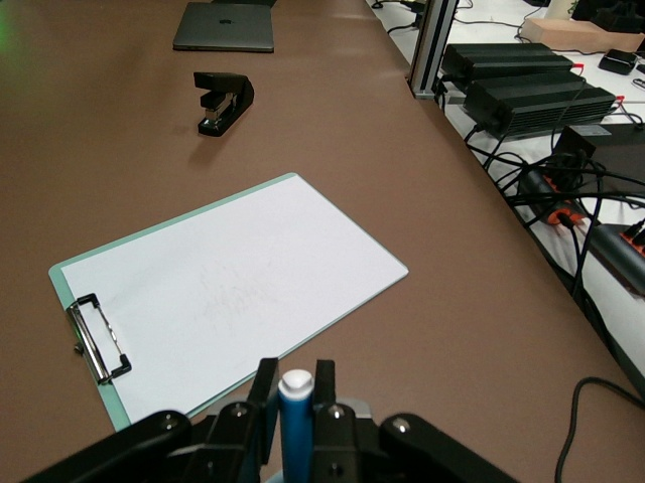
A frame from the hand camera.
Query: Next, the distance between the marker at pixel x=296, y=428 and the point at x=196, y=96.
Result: Approx. 66.1cm
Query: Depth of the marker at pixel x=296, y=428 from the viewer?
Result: Approx. 14.3cm
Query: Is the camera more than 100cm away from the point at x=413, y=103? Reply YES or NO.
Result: NO
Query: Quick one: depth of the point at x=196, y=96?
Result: Approx. 67.7cm
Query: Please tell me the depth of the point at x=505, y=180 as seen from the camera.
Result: Approx. 58.6cm
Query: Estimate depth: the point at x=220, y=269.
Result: Approx. 40.9cm
